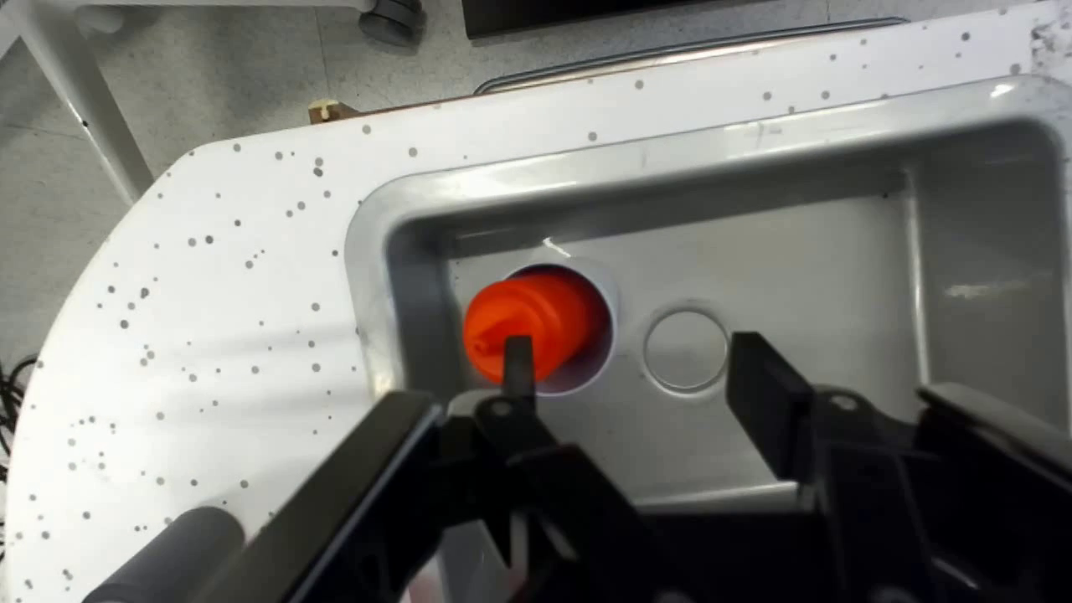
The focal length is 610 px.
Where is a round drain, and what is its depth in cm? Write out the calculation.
Position in the image: (687, 344)
Endpoints: (685, 310), (685, 392)
Size in pixels = 392 - 310 = 82 px
Real size ~ 3.8 cm
Distance = focal length * real size / size in pixels = 610 * 3.8 / 82 = 28.3 cm
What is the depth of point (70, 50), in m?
0.616
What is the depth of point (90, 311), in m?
0.228
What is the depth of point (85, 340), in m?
0.230
